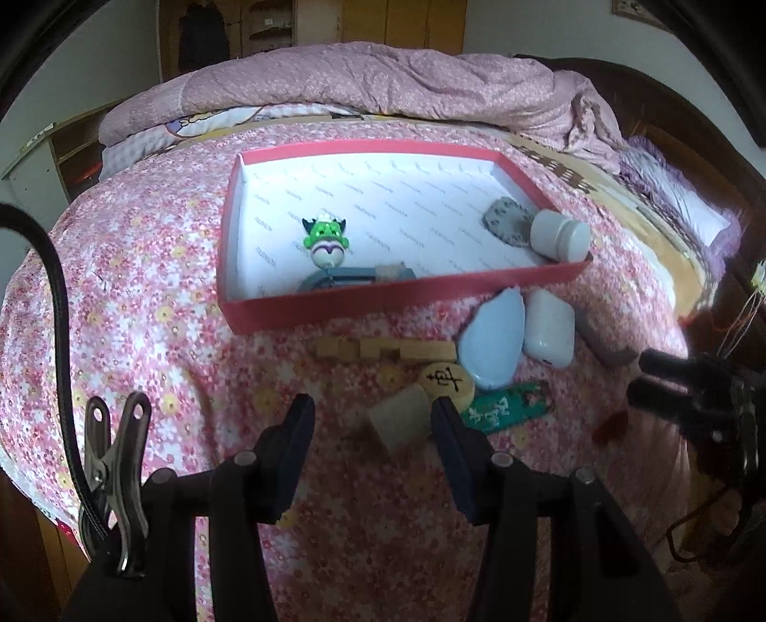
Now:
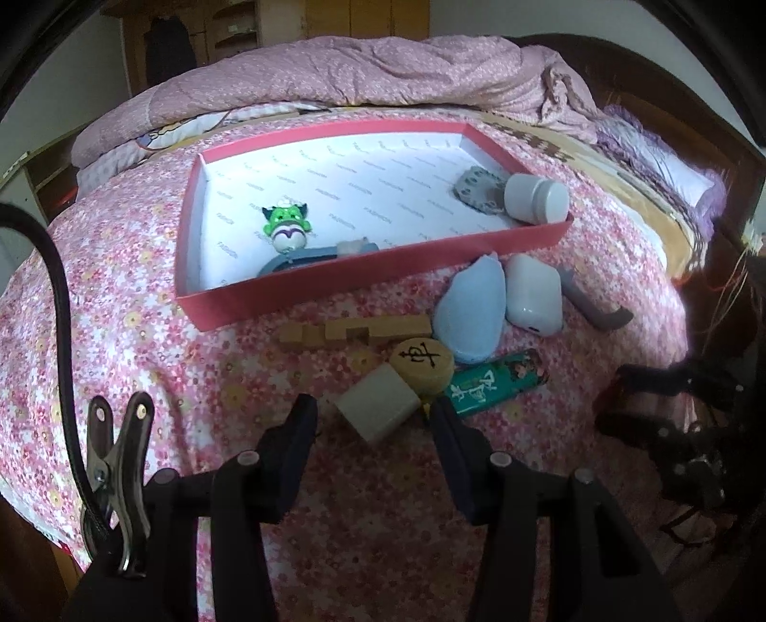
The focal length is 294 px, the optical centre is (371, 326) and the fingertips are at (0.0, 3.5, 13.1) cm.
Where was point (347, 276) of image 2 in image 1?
[382, 298]
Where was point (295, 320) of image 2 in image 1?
[330, 334]
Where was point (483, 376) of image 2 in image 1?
[498, 402]
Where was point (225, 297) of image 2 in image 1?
[267, 307]
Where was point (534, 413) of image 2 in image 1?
[539, 439]
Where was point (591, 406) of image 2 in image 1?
[591, 436]
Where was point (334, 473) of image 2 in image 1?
[357, 480]
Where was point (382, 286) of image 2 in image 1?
[413, 310]
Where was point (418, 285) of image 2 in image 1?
[445, 311]
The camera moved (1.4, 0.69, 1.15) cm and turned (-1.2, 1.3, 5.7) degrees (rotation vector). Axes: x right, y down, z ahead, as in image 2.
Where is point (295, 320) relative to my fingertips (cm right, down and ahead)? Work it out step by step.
In image 1: (330, 334)
Lens distortion: small
Without the rotation = (330, 334) rotated by (1.2, -1.3, -5.7) degrees = (324, 332)
Disparity in x = 324 − 295 = 29 px
Pixels from centre = 324 − 371 = -47 px
Depth = (focal length × move right − pixels from centre × move ahead) ÷ disparity = (294 × 1.4 − (-47) × 1.15) ÷ 29 = (411.6 − (-54.05)) ÷ 29 = 465.65 ÷ 29 = 16.1 cm
Right of the camera = (x − centre x) × depth ÷ focal length = (295 − 371) × 16.1 ÷ 294 = -4.2 cm
Down from the camera = (y − centre y) × depth ÷ focal length = (320 − 326) × 16.1 ÷ 294 = -0.3 cm
From the fingertips = (right, down, depth) − fingertips = (-4.2, -0.3, 16.1) − (0.0, 3.5, 13.1) = (-4.2, -3.8, 3.0) cm
Between the fingers? no
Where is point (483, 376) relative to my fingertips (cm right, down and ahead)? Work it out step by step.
In image 1: (498, 402)
Lens distortion: too large to triangulate
Depth by eye ≈ 13.9 cm
Right of the camera ≈ 5.6 cm
Down from the camera ≈ 2.5 cm
From the fingertips = (right, down, depth) − fingertips = (5.6, 2.5, 13.9) − (0.0, 3.5, 13.1) = (5.6, -1.0, 0.8) cm
Between the fingers? no
